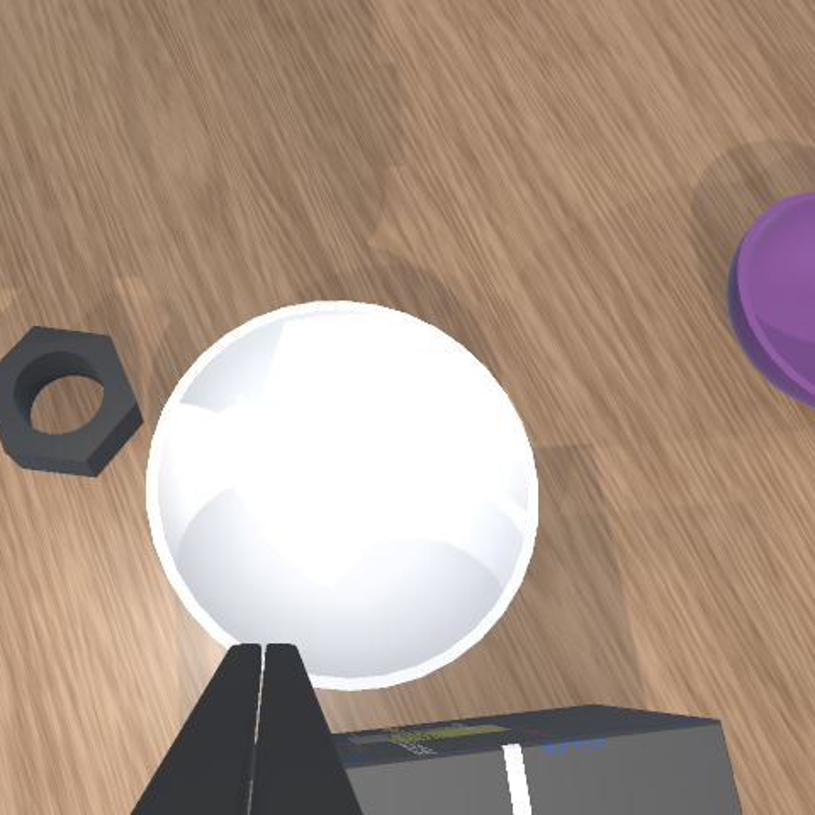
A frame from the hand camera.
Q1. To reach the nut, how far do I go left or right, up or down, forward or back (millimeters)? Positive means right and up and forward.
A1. [-71, 42, 85]

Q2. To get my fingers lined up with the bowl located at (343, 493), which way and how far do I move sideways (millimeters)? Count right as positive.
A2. 20

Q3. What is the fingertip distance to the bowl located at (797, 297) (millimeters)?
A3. 235

